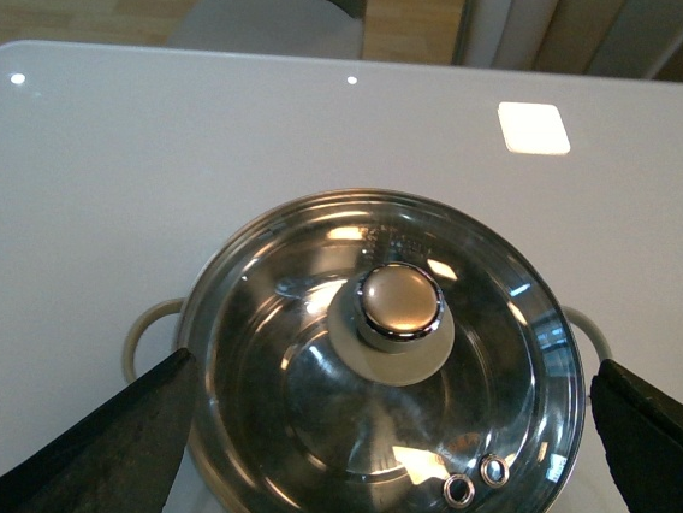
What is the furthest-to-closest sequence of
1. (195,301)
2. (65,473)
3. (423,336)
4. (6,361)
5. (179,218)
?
1. (179,218)
2. (6,361)
3. (195,301)
4. (423,336)
5. (65,473)

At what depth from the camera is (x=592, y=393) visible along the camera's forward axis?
10.0 cm

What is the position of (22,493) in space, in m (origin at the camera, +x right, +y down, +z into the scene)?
(-0.041, 0.031, 0.061)

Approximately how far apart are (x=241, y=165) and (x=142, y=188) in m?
0.110

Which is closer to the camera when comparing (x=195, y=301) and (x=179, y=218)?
(x=195, y=301)

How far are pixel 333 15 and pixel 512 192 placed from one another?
93.8cm

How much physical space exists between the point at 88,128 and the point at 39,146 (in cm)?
5.7

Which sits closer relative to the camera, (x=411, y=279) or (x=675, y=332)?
(x=411, y=279)

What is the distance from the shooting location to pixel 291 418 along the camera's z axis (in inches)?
11.59

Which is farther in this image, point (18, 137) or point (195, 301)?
point (18, 137)

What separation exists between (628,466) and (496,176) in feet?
1.705

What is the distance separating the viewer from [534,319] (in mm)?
327

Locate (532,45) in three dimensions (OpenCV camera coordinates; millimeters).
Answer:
(425, -470, 1069)

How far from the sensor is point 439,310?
23.9 cm

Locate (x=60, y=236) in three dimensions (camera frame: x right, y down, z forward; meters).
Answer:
(-0.284, -0.020, 0.487)

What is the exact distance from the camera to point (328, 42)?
1208 mm

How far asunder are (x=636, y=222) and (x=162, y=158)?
0.548 m

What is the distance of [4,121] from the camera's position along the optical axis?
57.8 cm

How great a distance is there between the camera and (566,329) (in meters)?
0.324

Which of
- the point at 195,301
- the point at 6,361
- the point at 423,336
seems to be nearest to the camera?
the point at 423,336

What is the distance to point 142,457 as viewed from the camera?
0.079m

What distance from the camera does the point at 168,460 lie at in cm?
8.8

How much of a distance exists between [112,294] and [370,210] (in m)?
0.267
